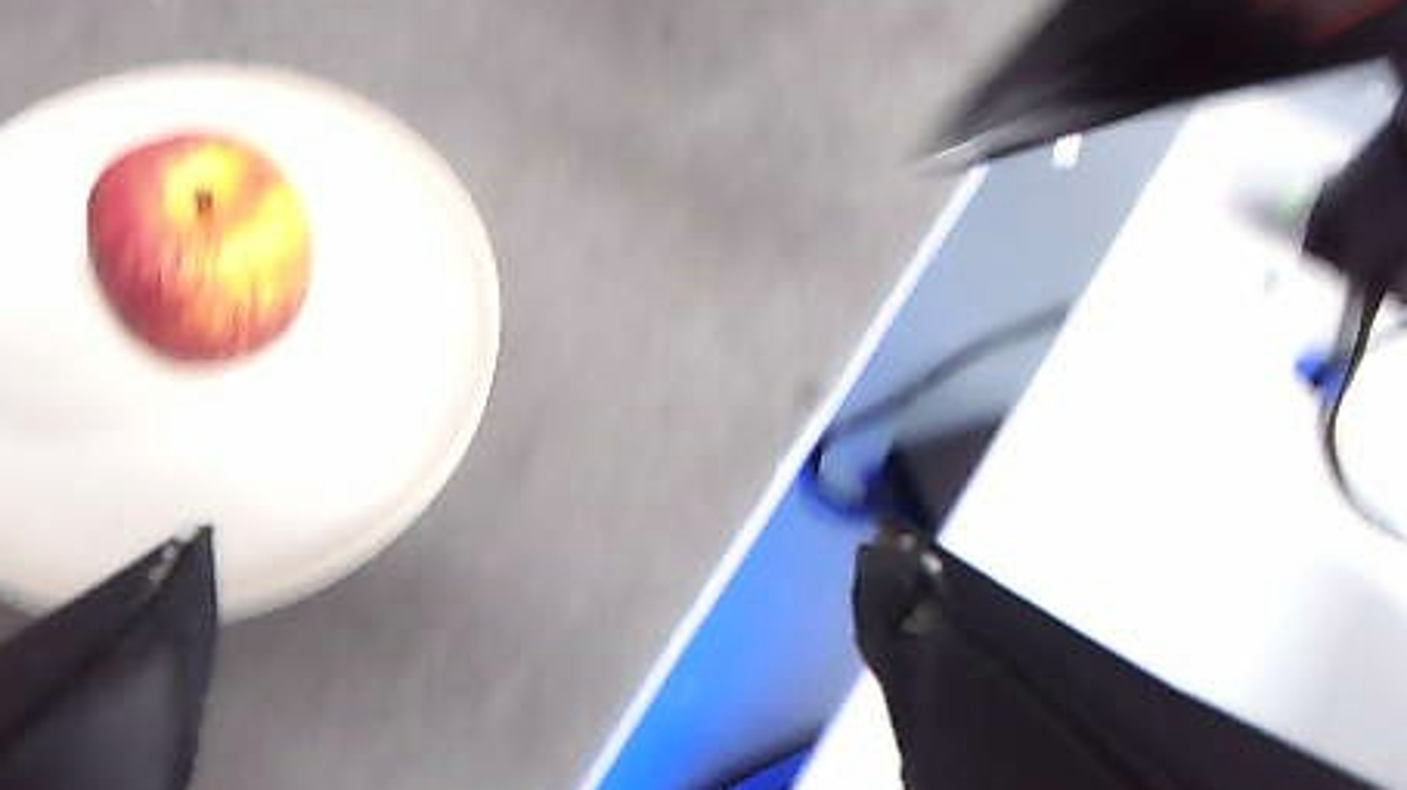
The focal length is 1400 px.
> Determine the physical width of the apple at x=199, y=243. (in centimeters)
6.7 centimeters.
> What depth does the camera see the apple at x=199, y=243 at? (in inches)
16.9 inches.
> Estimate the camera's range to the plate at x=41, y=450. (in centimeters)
45.1 centimeters.
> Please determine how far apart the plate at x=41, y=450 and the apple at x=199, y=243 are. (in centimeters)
8.9 centimeters.
